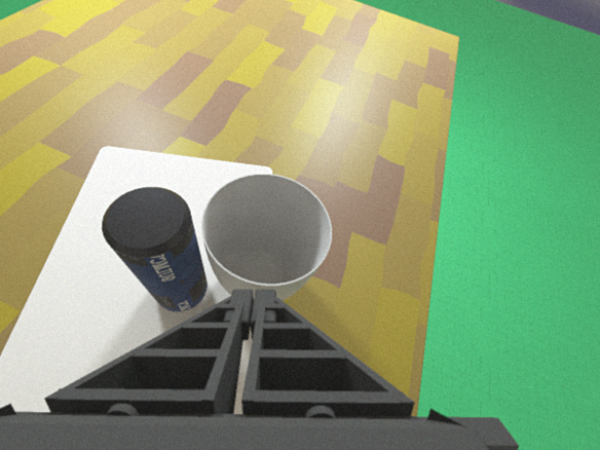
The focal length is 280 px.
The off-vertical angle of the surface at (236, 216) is 7 degrees.
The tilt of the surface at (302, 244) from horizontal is 80 degrees.
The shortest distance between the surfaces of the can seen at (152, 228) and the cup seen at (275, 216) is 4 mm.
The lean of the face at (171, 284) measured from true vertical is 0 degrees.
